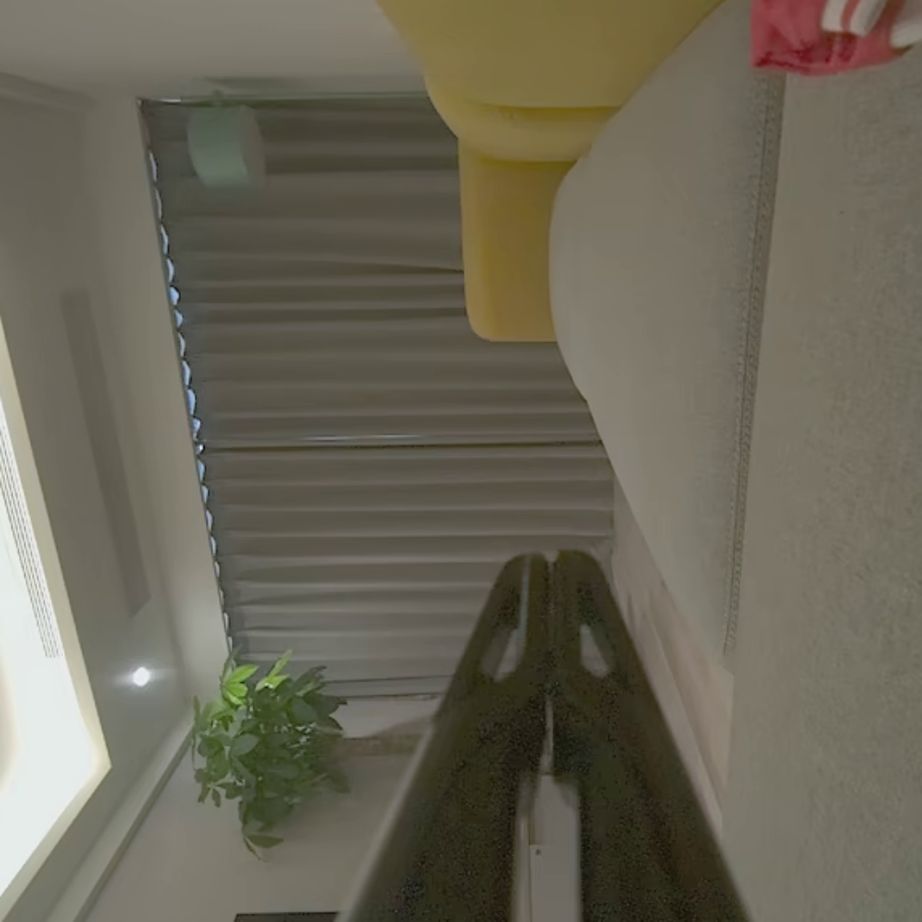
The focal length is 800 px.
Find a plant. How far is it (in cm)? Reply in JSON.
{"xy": [265, 729], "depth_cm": 337.8}
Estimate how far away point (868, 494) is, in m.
0.260
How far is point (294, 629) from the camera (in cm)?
417.8
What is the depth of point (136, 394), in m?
3.659
